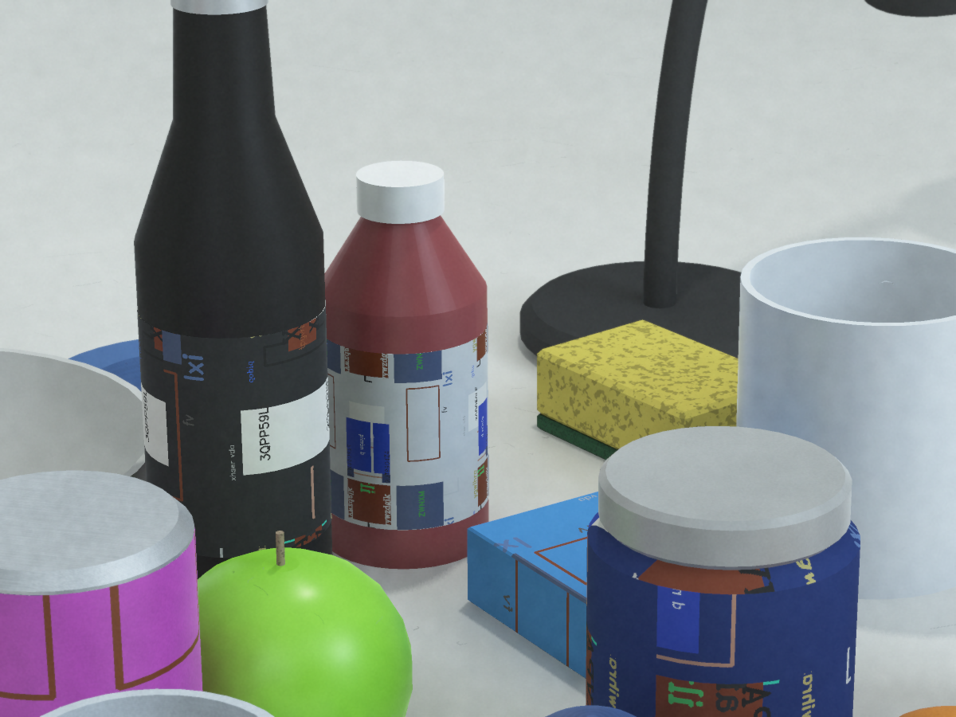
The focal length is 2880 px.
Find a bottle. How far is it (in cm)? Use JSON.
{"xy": [405, 377], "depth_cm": 97.7}
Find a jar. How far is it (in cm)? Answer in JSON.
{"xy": [722, 577], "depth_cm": 80.2}
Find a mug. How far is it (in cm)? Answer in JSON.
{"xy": [863, 389], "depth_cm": 95.1}
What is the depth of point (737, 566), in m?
0.800
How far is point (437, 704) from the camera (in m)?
0.910
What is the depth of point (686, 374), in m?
1.084
